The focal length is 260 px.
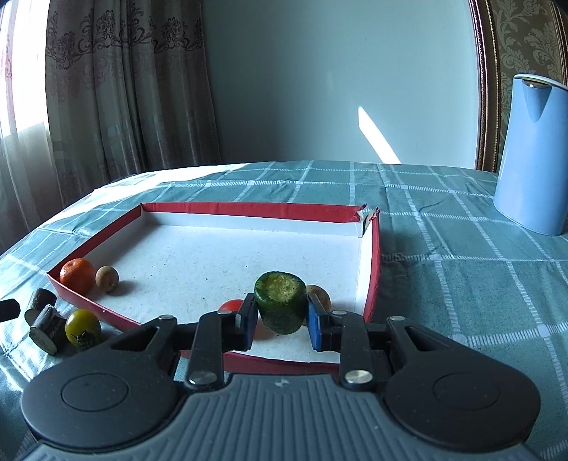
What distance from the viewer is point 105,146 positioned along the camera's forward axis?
2.658 ft

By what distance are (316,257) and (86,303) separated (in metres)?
0.22

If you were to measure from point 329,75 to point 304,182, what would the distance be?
2.443 ft

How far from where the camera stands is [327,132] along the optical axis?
1.04m

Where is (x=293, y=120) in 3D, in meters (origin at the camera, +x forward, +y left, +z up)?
(1.089, -0.052, 0.508)

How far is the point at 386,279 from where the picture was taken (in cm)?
21.9

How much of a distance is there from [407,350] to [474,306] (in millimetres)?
166

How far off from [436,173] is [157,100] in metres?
1.05

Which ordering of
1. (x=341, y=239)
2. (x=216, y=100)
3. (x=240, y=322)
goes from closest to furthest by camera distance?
(x=240, y=322)
(x=341, y=239)
(x=216, y=100)

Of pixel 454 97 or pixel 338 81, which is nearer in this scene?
pixel 454 97

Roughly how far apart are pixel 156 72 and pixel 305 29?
0.65m

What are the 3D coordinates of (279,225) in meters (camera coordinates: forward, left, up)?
(0.304, 0.002, 0.012)

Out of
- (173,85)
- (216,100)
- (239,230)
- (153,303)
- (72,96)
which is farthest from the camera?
(216,100)

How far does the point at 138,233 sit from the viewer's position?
341mm

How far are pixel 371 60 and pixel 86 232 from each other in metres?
1.05

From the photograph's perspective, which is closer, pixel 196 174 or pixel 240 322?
pixel 240 322

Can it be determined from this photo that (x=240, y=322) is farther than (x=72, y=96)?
No

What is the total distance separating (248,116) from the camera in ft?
3.87

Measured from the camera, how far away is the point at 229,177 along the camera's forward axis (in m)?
0.54

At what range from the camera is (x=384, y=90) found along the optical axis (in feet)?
2.76

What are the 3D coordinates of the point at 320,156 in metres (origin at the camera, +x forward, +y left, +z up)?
(1.113, -0.168, 0.344)

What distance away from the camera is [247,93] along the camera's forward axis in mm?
1121

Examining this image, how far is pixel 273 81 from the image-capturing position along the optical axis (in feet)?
3.41
